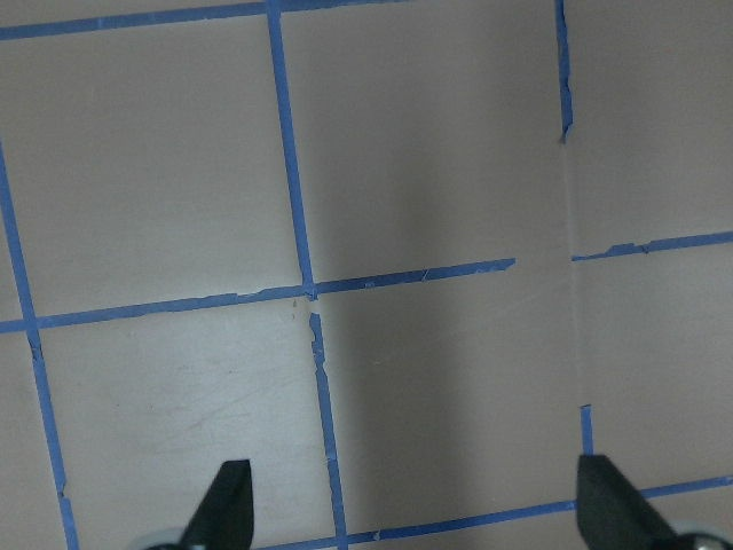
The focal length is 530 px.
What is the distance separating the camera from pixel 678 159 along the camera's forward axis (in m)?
0.480

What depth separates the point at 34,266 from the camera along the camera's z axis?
1.478ft

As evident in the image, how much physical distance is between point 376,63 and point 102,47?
0.226m

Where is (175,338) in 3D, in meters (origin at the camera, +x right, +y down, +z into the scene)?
(-0.170, 0.054, 0.465)

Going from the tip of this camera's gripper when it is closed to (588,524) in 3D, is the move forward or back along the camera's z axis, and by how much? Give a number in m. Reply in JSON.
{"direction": "back", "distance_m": 0.022}

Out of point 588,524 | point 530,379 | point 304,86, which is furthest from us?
point 530,379

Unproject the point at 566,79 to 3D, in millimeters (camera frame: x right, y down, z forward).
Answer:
(172, -173, 465)

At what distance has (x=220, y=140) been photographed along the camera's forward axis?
0.450 m

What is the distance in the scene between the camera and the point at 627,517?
0.116 meters

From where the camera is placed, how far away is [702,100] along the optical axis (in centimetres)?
47.5

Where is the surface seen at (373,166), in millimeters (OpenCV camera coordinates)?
(4, -96, 461)

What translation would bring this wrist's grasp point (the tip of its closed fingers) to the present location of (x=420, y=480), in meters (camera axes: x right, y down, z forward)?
(0.035, 0.132, 0.335)

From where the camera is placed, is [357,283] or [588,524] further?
[357,283]

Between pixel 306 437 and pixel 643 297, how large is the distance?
336mm

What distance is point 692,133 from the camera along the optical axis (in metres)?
0.478

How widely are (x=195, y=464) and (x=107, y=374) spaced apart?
0.112 m

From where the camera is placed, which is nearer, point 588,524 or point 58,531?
point 588,524

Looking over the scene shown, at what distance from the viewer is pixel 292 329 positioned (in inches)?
18.57

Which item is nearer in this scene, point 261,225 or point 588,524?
point 588,524

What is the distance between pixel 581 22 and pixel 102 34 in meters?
0.404

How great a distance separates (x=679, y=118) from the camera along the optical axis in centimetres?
47.5

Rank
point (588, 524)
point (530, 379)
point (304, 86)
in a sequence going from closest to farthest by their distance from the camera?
point (588, 524)
point (304, 86)
point (530, 379)

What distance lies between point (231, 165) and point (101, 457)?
28.4 cm

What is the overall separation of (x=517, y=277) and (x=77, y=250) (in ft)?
1.260

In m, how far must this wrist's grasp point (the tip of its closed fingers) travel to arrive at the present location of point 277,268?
0.325

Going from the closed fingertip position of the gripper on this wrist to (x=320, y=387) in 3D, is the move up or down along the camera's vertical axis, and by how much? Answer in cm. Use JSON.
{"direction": "down", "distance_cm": 4.2}

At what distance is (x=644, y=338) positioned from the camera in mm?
496
